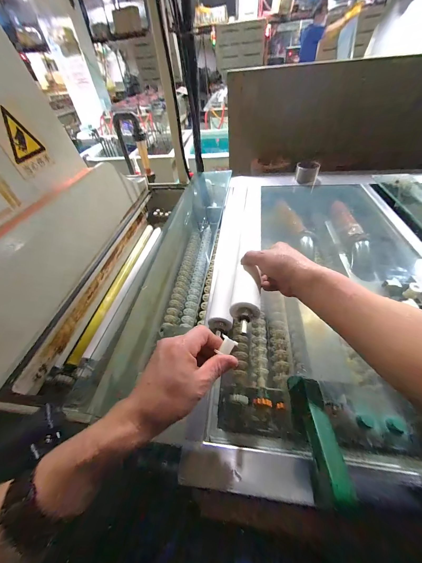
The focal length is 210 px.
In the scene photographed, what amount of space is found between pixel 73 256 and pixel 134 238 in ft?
1.14

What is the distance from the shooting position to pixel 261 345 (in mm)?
578

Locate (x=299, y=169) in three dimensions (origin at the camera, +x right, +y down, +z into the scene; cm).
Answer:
(37.5, -47.3, 88.7)

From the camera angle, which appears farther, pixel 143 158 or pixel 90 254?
pixel 143 158

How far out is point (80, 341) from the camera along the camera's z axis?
0.62 m

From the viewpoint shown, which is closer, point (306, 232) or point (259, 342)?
point (259, 342)

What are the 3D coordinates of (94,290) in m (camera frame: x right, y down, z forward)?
(-0.370, 0.029, 0.667)

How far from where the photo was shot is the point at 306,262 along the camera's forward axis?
308mm

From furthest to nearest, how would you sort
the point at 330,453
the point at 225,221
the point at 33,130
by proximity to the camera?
the point at 225,221 → the point at 33,130 → the point at 330,453

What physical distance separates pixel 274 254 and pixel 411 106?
5.111 feet

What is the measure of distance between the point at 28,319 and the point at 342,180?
1.16m

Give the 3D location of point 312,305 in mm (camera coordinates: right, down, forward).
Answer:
(151, 35, 311)

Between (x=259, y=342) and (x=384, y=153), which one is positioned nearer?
(x=259, y=342)

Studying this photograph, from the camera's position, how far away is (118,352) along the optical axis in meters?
0.51

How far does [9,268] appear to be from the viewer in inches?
16.97

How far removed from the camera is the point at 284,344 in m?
0.59

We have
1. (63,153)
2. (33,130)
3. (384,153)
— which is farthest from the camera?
(384,153)

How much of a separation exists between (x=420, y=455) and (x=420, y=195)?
80.4cm

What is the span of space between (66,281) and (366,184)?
110.3cm

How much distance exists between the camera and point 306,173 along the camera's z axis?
2.900ft

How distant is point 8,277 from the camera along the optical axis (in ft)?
1.42

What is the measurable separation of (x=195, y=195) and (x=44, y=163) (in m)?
0.62

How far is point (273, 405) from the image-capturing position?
18.72 inches
